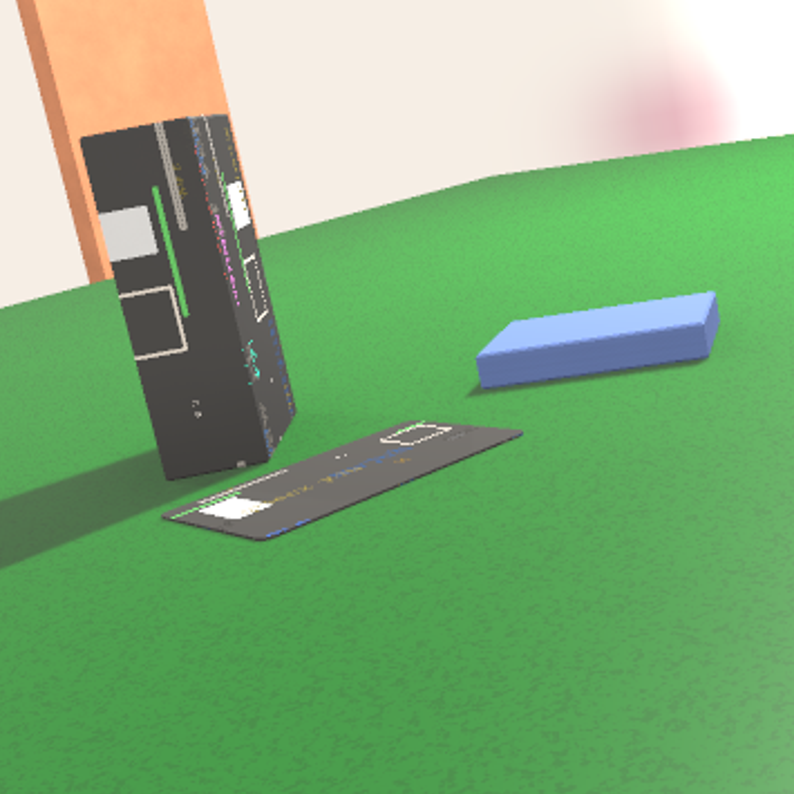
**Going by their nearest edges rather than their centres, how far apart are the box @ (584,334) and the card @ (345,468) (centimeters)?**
~3 cm

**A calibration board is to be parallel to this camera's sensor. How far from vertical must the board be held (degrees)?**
~12°

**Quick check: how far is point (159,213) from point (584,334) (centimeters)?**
~14 cm

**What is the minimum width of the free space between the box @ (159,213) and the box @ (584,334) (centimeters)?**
~6 cm

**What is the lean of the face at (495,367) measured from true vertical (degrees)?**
~1°

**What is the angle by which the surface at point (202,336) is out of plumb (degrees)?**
~0°

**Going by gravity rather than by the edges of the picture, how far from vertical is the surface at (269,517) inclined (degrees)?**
~90°

